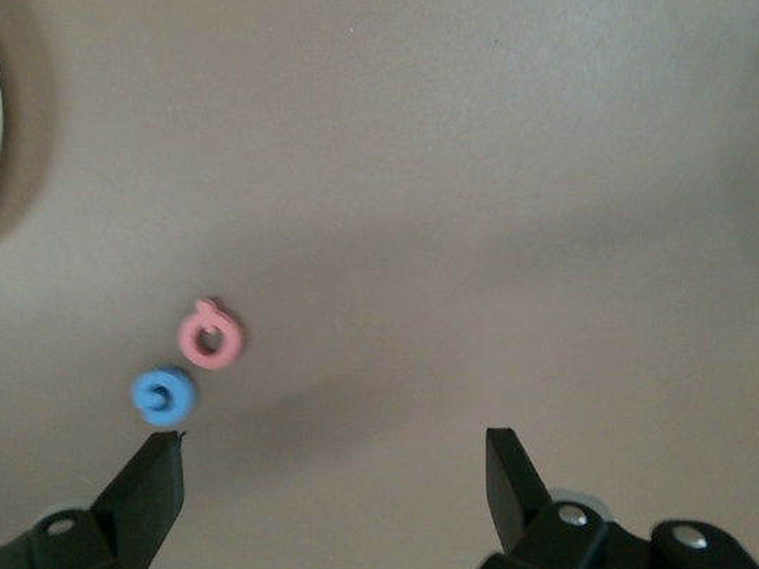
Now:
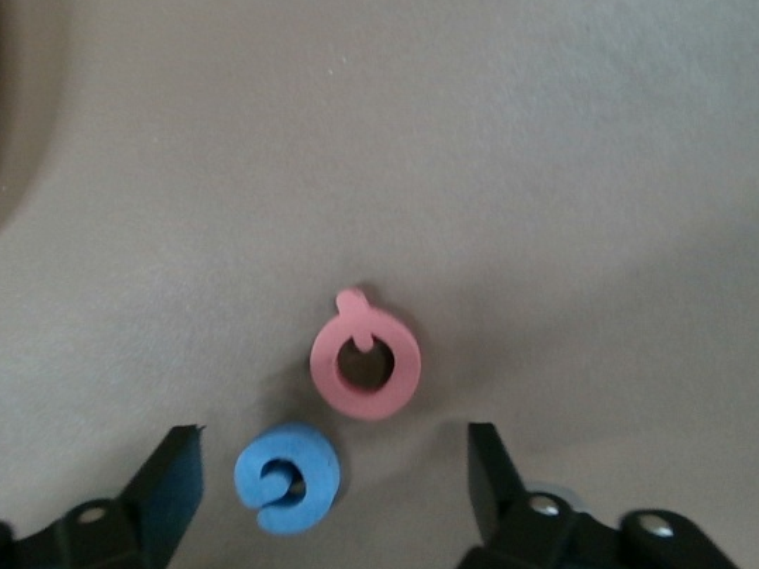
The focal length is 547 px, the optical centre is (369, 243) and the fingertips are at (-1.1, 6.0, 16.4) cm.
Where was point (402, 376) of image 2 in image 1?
[229, 348]
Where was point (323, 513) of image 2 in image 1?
[184, 416]
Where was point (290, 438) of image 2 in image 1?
[165, 375]
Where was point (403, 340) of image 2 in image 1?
[233, 329]
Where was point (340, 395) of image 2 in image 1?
[194, 355]
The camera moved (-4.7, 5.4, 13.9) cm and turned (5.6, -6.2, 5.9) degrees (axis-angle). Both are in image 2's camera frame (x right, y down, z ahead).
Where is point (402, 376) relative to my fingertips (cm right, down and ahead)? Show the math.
In image 1: (229, 348)
Lens distortion: small
With the camera's turn undone = (229, 348) rotated by (-5.6, 6.2, -5.9) degrees = (302, 413)
Shift in x = 302 − 402 = -100 px
Pixels from centre = 302 − 369 = -67 px
Depth = (focal length × move right − pixels from centre × move ahead) ÷ shift = (547 × (-4.7) − (-67) × 13.9) ÷ (-100) = (-2570.9 − (-931.3)) ÷ (-100) = -1639.6 ÷ (-100) = 16.4 cm
Right of the camera = (x − centre x) × depth ÷ focal length = (402 − 369) × 16.4 ÷ 547 = 1.0 cm
Down from the camera = (y − centre y) × depth ÷ focal length = (376 − 243) × 16.4 ÷ 547 = 4.0 cm
Offset = (right, down, depth) − fingertips = (1.0, 4.0, 16.4) − (-1.1, 6.0, 16.4) = (2.1, -2.0, 0.0) cm
Would the fingertips close on that exact spot? no
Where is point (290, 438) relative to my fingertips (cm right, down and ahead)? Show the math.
In image 1: (165, 375)
Lens distortion: small
With the camera's turn undone = (165, 375) rotated by (-5.6, 6.2, -5.9) degrees = (242, 445)
Shift in x = 242 − 290 = -48 px
Pixels from centre = 242 − 369 = -127 px
Depth = (focal length × move right − pixels from centre × move ahead) ÷ shift = (547 × (-4.7) − (-127) × 13.9) ÷ (-48) = (-2570.9 − (-1765.3)) ÷ (-48) = -805.6 ÷ (-48) = 16.8 cm
Right of the camera = (x − centre x) × depth ÷ focal length = (290 − 369) × 16.8 ÷ 547 = -2.4 cm
Down from the camera = (y − centre y) × depth ÷ focal length = (438 − 243) × 16.8 ÷ 547 = 6.0 cm
Offset = (right, down, depth) − fingertips = (-2.4, 6.0, 16.8) − (-1.1, 6.0, 16.4) = (-1.3, 0.0, 0.4) cm
Would the fingertips close on that exact spot? yes
